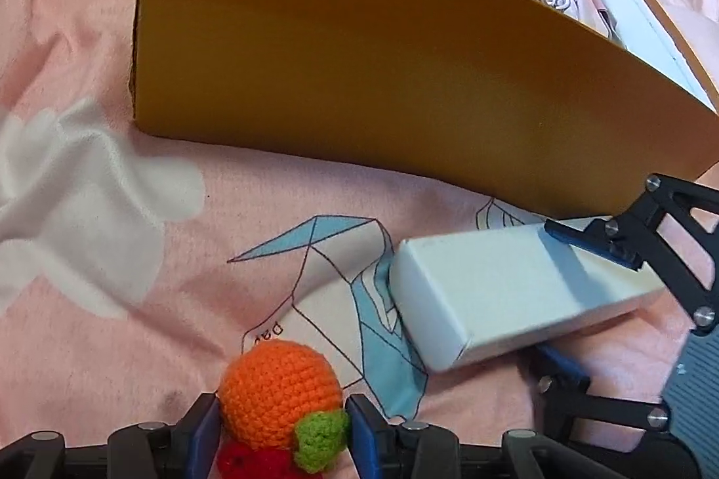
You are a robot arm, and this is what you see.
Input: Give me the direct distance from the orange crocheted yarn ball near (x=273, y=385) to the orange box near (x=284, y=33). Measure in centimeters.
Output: 11.8 cm.
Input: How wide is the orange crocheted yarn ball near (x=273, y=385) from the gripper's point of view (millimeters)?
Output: 37 mm.
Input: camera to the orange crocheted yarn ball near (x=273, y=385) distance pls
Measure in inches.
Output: 5.6 in.
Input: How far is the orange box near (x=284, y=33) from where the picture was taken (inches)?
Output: 6.1 in.
